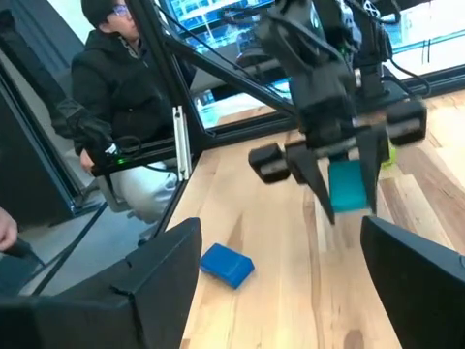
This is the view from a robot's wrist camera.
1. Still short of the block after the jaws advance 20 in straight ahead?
No.
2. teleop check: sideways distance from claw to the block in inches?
right: 3.1
